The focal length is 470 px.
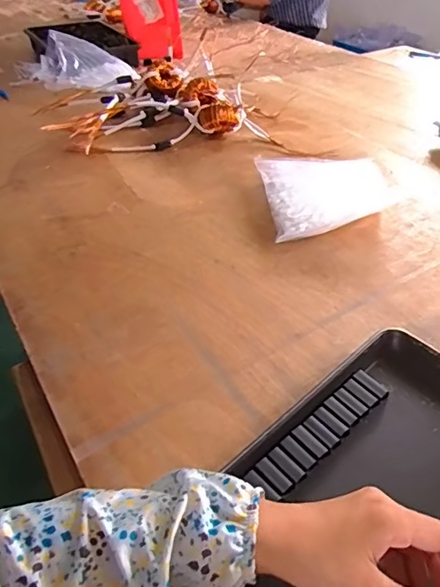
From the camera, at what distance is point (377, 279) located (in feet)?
1.967

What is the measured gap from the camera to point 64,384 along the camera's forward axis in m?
0.491

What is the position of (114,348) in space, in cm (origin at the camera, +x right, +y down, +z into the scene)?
(-11.6, 5.9, 52.3)

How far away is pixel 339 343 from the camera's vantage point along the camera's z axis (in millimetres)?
523

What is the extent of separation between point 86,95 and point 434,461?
0.960m

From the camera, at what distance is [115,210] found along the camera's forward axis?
0.733m

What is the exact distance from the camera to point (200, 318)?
0.555 metres

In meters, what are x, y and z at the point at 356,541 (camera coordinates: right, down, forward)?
(0.086, 0.154, 0.295)

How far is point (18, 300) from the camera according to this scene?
0.583 m

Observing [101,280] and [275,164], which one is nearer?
[101,280]

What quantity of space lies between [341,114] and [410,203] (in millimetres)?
399

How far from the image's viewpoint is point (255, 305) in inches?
22.42

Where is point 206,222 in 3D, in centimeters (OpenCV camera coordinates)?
(-2.0, -10.8, 70.6)

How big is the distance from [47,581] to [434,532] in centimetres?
24.3

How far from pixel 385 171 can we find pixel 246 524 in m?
0.711

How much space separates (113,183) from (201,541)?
63.8 cm

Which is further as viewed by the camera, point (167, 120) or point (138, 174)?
point (167, 120)

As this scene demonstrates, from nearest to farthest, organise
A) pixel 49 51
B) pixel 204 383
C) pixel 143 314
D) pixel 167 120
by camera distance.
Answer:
pixel 204 383, pixel 143 314, pixel 167 120, pixel 49 51

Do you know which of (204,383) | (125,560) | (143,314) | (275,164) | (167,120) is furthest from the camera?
(167,120)

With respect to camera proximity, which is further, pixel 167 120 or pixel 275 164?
pixel 167 120

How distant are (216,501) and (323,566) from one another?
7.7cm

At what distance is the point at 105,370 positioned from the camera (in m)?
0.501

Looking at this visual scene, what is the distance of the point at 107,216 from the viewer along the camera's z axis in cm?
72.5
